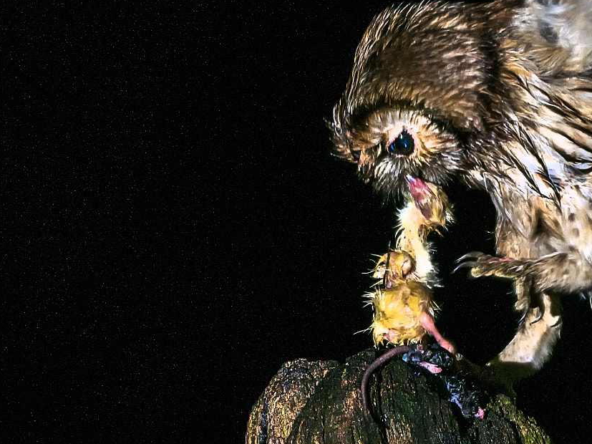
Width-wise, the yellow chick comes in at 34 mm.
